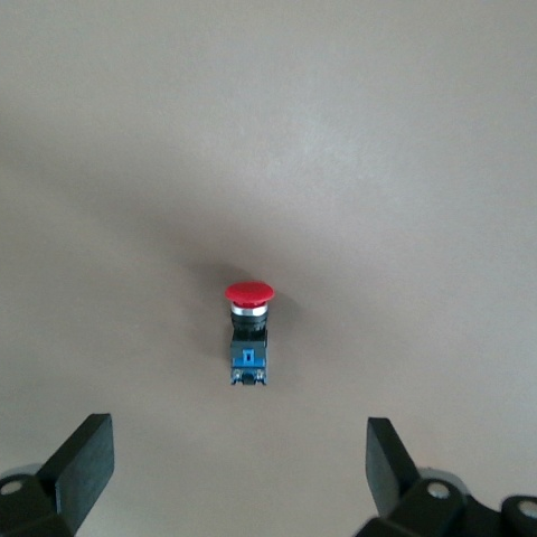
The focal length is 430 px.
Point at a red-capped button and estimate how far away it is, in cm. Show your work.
Pixel: (245, 293)
Edges: (225, 294), (273, 294)
Span in the image = 273 − 225 = 48 px
True span ≈ 3.7 cm
Distance from the camera = focal length × true span ÷ span in the image = 430 × 3.7 ÷ 48 = 33.1 cm
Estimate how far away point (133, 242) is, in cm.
35.4
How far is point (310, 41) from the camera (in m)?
0.32
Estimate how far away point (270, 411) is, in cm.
38.5
